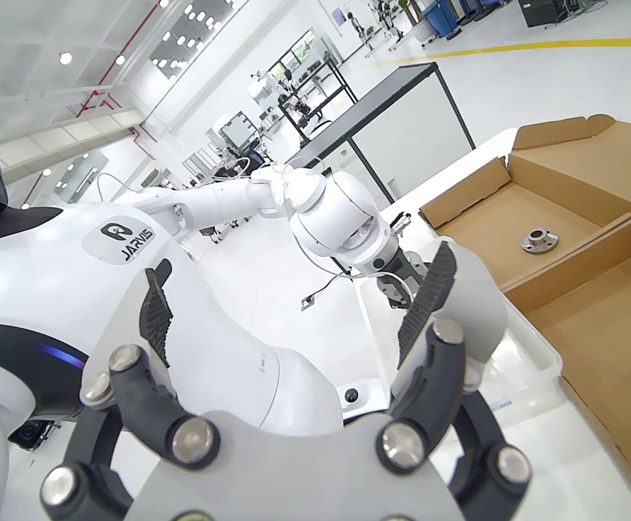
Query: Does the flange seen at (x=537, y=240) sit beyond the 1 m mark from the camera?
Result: nope
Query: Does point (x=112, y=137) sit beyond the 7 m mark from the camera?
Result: nope
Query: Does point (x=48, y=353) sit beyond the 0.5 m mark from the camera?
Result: nope
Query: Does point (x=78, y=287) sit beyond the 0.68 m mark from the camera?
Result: nope
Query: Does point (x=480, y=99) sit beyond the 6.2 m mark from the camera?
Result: nope
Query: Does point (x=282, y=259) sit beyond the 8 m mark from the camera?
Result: nope
